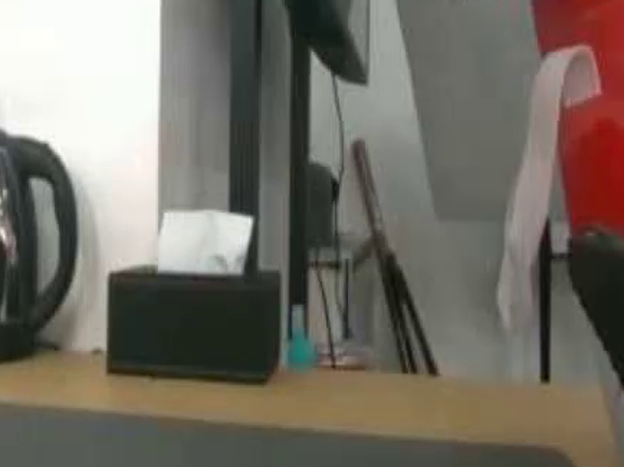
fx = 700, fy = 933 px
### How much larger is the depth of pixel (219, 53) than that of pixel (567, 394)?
~298 mm

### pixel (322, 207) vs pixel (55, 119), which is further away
pixel (322, 207)

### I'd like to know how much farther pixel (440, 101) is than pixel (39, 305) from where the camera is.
~1009 mm

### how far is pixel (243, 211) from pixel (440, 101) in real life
~998 mm

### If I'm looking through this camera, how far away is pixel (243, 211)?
~1042 mm

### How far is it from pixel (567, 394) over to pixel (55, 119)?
~713 mm

